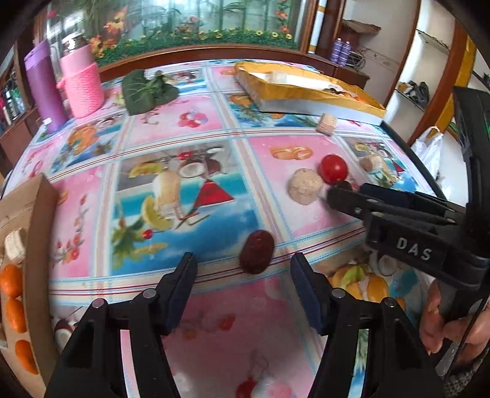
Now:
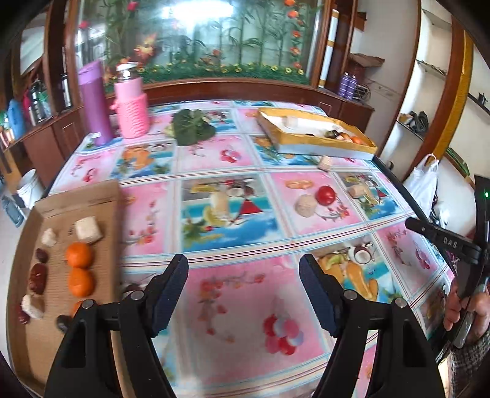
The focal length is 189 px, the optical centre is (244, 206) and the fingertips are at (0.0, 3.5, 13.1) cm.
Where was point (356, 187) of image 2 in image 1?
[371, 157]
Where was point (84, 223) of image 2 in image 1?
[11, 239]
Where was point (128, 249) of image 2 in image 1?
[55, 270]
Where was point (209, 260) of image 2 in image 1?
[144, 291]
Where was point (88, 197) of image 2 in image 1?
[23, 199]
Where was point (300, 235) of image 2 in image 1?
[296, 238]
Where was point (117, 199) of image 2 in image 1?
[37, 202]
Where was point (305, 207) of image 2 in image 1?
[303, 189]
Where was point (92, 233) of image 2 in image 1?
[18, 252]
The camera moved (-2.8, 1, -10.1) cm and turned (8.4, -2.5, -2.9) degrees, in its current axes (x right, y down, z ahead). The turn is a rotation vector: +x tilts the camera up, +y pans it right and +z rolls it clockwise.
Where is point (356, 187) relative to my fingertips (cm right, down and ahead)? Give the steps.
Match in image 1: (371, 157)
Lens distortion: too large to triangulate
Depth by eye ≈ 28.7 cm
Right of the camera ≈ 19.8 cm
Down from the camera ≈ -3.3 cm
Offset = (right, down, depth) − fingertips = (19.8, -3.3, 28.7) − (0.0, 3.5, 13.1) = (19.8, -6.8, 15.6) cm
If I closed now, would that point be between the fingertips? no
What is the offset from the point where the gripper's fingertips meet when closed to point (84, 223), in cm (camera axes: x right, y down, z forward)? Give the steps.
Match in image 1: (11, 239)
Lens distortion: too large to triangulate
Depth by eye ≈ 17.1 cm
Right of the camera ≈ -19.9 cm
Down from the camera ≈ 2.1 cm
Offset = (right, down, depth) − fingertips = (-19.9, 2.1, 17.1) − (0.0, 3.5, 13.1) = (-19.9, -1.4, 4.0) cm
If I closed now, would that point be between the fingertips? no
